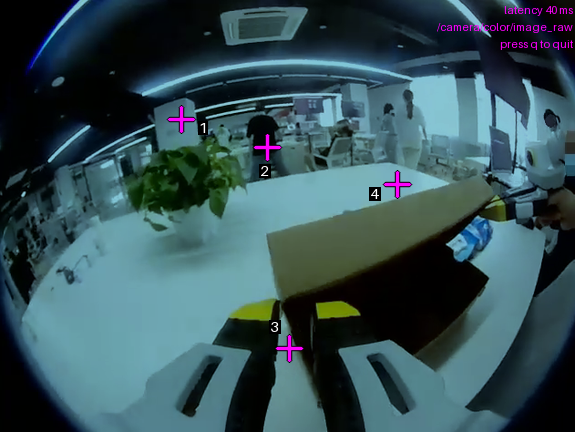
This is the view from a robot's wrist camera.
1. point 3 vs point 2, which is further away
point 2
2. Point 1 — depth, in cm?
426
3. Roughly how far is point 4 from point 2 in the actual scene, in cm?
226
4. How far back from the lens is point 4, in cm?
79
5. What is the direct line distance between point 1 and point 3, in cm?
573
